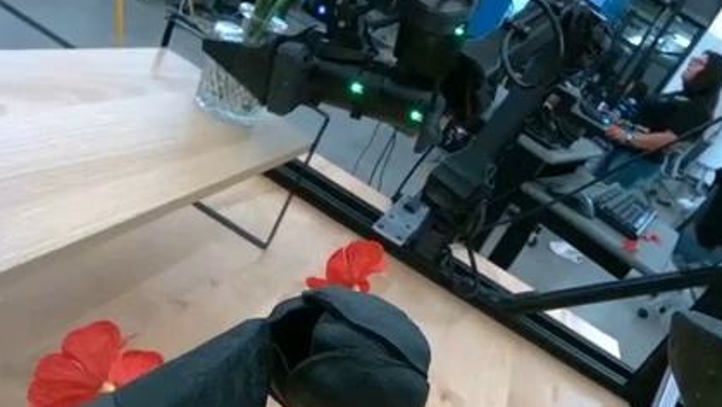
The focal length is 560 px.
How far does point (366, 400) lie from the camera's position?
10.6 centimetres

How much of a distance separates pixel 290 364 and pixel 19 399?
1.175 feet

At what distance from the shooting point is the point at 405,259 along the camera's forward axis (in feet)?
2.608

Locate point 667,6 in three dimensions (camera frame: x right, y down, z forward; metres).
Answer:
(2.465, -1.588, 4.331)

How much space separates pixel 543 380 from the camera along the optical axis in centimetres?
68.3

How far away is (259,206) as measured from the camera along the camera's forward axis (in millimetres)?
745

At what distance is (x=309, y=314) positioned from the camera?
117 mm

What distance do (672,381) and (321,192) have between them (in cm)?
55.4

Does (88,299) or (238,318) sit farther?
(238,318)

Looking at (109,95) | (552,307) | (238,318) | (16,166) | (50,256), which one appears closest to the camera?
(50,256)

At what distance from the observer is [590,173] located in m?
1.434

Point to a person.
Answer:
[688,92]

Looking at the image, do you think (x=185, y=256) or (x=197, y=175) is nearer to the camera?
(x=197, y=175)

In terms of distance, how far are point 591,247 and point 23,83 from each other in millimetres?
1068

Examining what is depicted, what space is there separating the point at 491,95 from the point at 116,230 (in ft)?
1.266

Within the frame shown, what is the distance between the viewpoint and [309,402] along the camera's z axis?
4.22 inches

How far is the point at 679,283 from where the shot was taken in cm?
67.4

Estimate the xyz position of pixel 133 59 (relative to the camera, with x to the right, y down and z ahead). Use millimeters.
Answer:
(-217, -137, 568)
